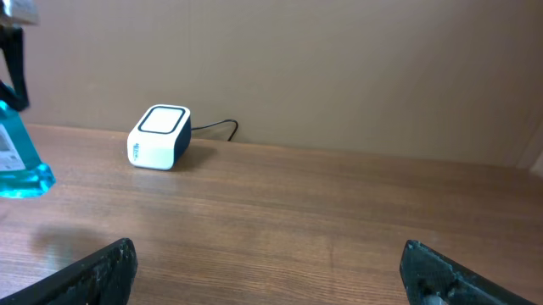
Which way the white barcode scanner moves to reach the blue mouthwash bottle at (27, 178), left or right in the image: left.
Distance to the camera of the white barcode scanner, compared with the blue mouthwash bottle: farther.
